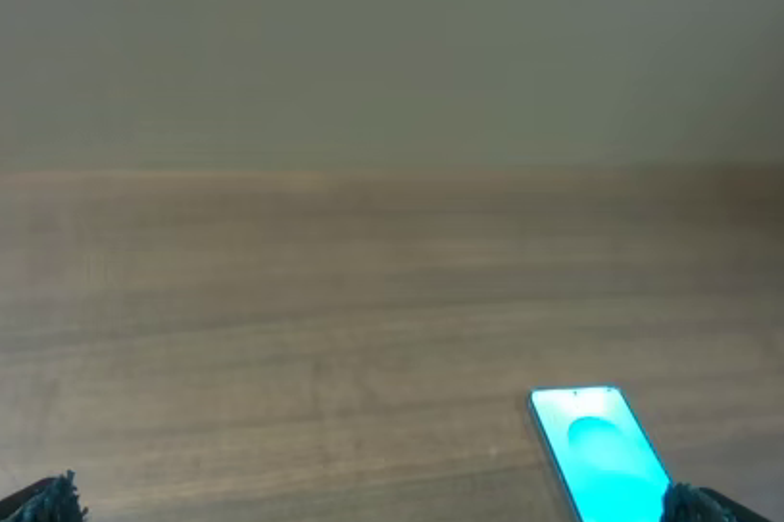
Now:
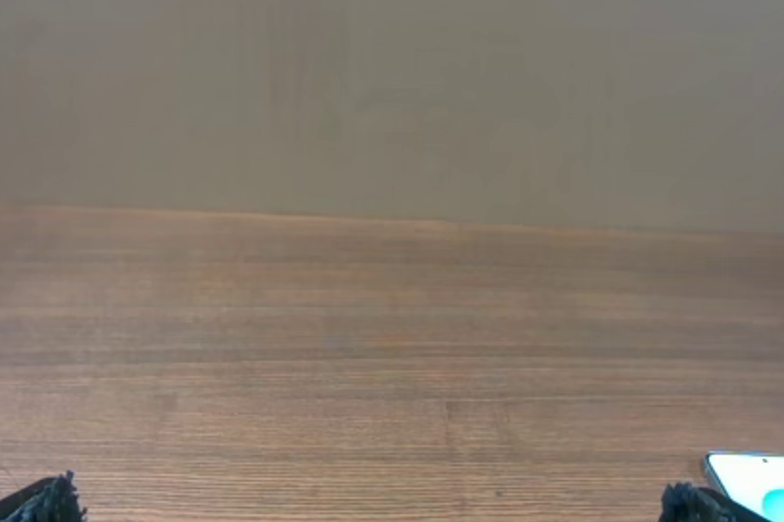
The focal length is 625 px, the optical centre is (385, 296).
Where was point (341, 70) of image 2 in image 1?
[194, 24]
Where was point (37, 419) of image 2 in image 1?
out of view
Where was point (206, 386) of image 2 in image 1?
[87, 369]
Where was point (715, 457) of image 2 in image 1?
[536, 394]
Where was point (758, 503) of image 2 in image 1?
[562, 432]
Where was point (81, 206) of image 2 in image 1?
out of view
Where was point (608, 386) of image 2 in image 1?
[454, 334]
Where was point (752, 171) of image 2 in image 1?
[592, 111]
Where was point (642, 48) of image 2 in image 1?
[490, 0]
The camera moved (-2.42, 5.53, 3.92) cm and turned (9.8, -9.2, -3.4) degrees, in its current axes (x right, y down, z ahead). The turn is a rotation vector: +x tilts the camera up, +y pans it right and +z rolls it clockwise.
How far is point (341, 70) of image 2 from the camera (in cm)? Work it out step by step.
Same point in image 1: (194, 24)
Lens distortion: small
With the camera's turn undone = (194, 24) rotated by (-9.8, 9.2, 3.4) degrees = (319, 143)
Shift in y = 143 - 70 = 73 px
Pixels from centre = 143 - 296 = -153 px
Depth = (focal length * move down - pixels from centre * move ahead) / shift = (625 * 5.53 - (-153) * 3.92) / 73 = (3456.25 - (-599.76)) / 73 = 4056.01 / 73 = 55.6 cm
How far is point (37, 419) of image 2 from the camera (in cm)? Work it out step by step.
Same point in image 1: out of view, so can't triangulate
Depth ≈ 35.5 cm
